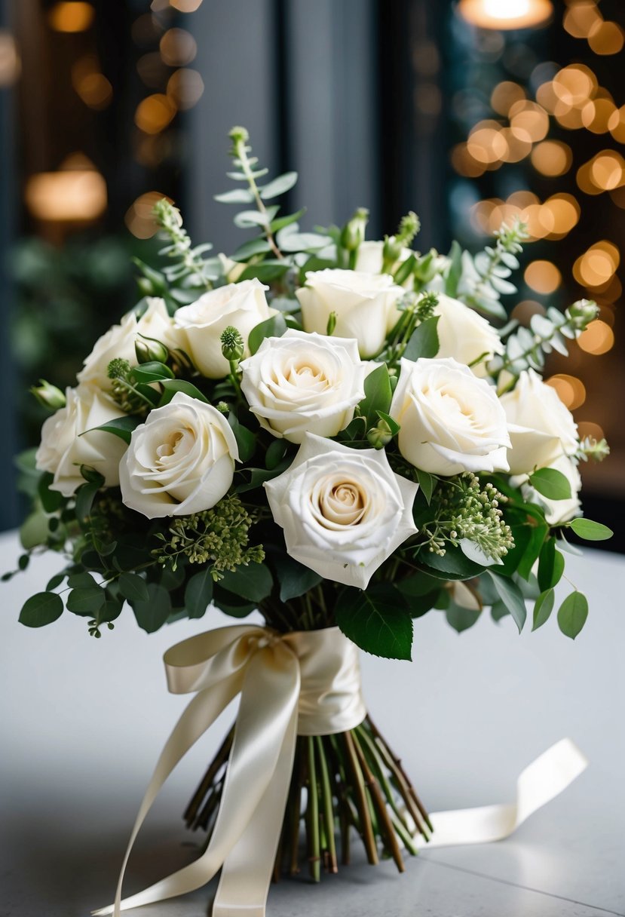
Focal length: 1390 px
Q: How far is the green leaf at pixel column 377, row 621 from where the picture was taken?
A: 756 millimetres
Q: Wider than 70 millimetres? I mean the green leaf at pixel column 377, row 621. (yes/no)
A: No
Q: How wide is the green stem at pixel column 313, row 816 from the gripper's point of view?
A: 7 millimetres
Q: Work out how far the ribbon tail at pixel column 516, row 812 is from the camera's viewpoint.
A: 880 millimetres
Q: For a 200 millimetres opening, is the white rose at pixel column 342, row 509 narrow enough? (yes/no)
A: Yes
